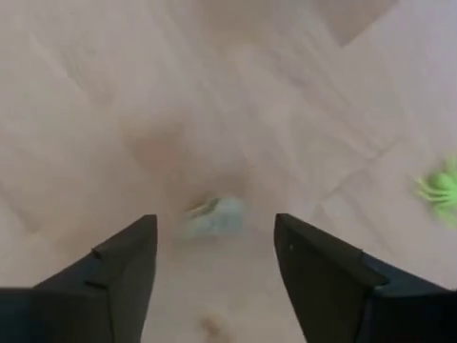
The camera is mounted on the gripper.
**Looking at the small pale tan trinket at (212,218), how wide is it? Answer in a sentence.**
The breadth of the small pale tan trinket at (212,218) is about 15mm.

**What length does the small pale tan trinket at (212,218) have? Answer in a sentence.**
The longest side of the small pale tan trinket at (212,218) is approximately 25mm.

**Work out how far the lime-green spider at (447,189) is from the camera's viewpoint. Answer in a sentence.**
Measured from the camera, the lime-green spider at (447,189) is 140mm away.

